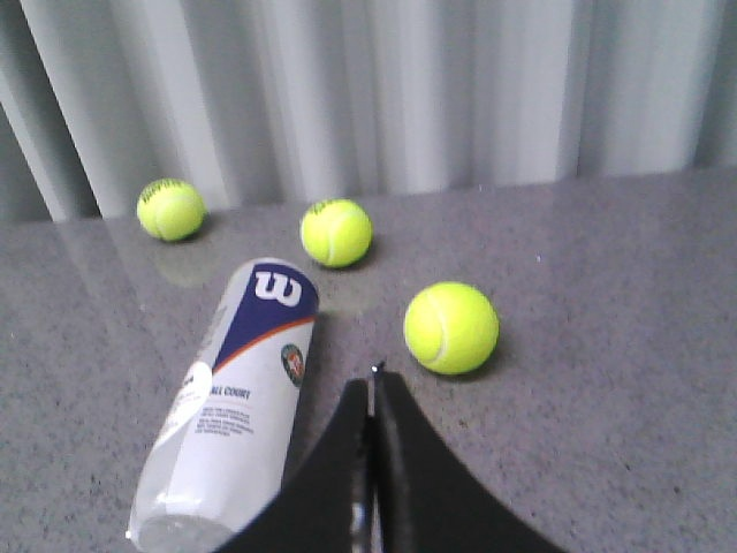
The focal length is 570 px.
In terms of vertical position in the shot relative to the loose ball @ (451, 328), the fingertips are further down.
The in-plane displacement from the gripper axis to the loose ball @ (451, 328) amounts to 2.1 inches to the right and 4.1 inches down.
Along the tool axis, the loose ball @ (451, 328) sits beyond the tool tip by 9.6 inches.
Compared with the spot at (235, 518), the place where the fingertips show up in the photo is higher.
